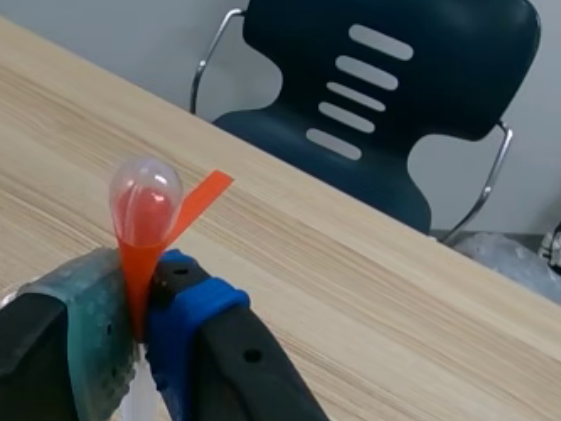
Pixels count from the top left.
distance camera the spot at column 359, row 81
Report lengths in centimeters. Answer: 116.0
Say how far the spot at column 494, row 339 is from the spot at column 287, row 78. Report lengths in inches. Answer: 30.1
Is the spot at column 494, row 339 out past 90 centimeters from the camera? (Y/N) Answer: N
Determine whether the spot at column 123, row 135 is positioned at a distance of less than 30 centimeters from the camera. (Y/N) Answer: N
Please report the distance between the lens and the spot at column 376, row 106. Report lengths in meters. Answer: 1.181
